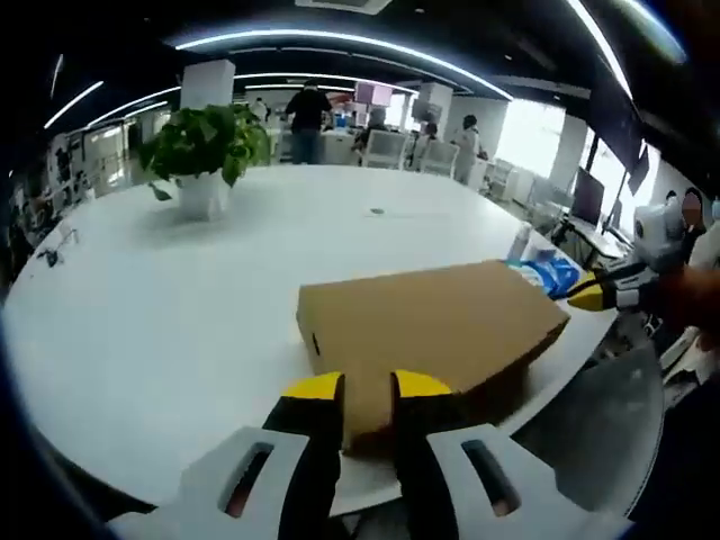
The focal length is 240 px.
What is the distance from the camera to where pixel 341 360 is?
163mm

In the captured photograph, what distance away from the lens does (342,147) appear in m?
2.88

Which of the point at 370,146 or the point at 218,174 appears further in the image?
the point at 370,146

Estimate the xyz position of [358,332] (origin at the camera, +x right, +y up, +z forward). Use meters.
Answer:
(-0.009, -0.052, 0.187)

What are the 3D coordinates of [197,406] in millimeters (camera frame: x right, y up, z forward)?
(-186, -150, 174)

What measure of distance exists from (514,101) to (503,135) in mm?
1009

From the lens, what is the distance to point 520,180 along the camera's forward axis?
4.06 meters

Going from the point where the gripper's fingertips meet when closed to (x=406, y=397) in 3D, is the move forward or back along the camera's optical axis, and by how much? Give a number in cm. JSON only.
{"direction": "back", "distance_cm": 3.7}

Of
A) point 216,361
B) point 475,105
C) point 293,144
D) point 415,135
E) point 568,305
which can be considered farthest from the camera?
point 475,105

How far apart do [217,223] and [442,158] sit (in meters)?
3.16

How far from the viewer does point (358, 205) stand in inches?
26.61

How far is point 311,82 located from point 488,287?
3.20m

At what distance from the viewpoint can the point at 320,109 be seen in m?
2.34

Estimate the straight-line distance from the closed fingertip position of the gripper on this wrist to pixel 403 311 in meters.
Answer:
0.10

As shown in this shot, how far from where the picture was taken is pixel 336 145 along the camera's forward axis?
112.09 inches

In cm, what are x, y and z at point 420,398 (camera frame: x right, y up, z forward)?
(2.1, -5.4, 8.5)

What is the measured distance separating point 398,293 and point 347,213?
0.43 metres

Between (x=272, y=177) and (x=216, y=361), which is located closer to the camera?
(x=216, y=361)

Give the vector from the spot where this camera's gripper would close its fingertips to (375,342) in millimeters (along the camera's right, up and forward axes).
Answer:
(8, -8, 56)

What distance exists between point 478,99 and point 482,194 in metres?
3.06

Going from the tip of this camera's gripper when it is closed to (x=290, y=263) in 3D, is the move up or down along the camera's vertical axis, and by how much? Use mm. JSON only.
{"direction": "up", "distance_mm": 58}

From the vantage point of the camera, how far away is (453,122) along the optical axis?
17.713 ft

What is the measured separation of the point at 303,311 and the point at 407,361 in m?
0.11

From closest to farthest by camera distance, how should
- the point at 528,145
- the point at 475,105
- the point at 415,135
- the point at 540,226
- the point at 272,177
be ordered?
1. the point at 272,177
2. the point at 540,226
3. the point at 415,135
4. the point at 528,145
5. the point at 475,105

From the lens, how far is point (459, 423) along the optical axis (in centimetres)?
6.6

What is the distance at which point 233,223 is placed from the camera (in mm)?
497

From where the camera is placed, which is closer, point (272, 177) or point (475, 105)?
point (272, 177)
